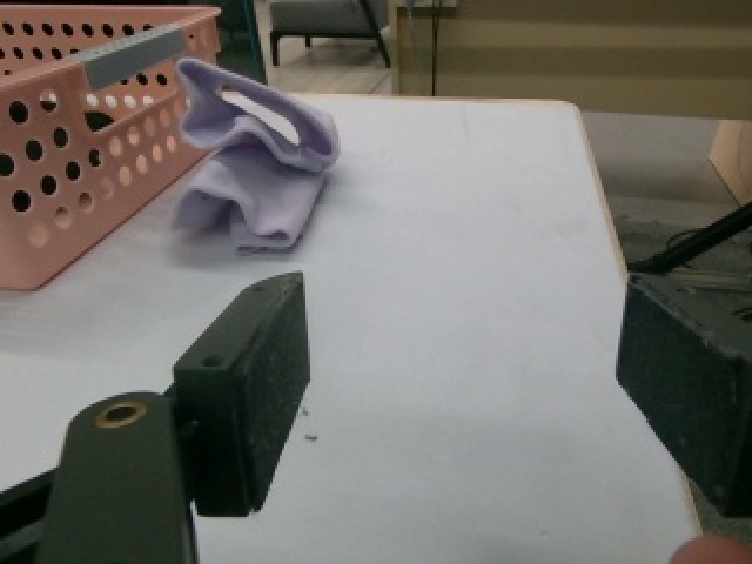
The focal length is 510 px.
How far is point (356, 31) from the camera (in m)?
3.139
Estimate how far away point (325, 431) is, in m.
0.158
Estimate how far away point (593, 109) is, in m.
1.489
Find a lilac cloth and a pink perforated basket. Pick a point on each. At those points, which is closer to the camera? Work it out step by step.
Lilac cloth: pixel (254, 189), depth ≈ 24.3 cm
Pink perforated basket: pixel (57, 99), depth ≈ 21.2 cm
Compare the depths: 21.2 < 24.3
Closer: pink perforated basket
